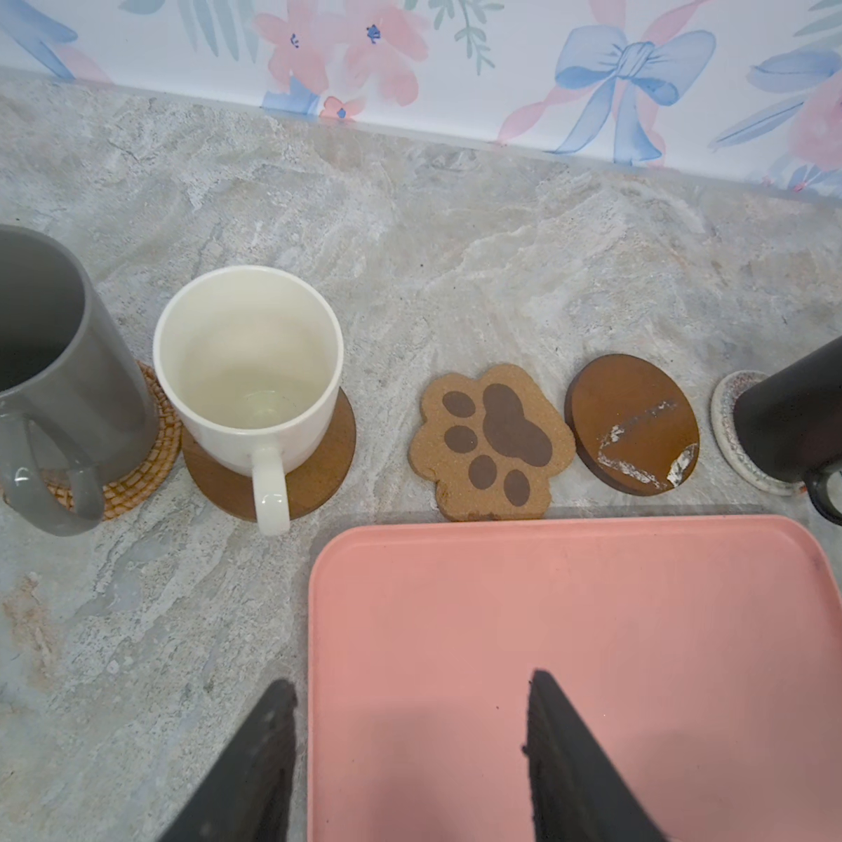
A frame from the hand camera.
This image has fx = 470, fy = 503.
- To slide the wooden round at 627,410 toward the centre of the photo, which side of it should you push on, left or right?
- right
- If you pull the wooden round toward the centre of the photo, on which side of it are you, right or left?
- left
- Hooking the rattan coaster at 131,489 and towing it leftward across the picture would take it which way, toward the centre or away from the centre?
- away from the centre
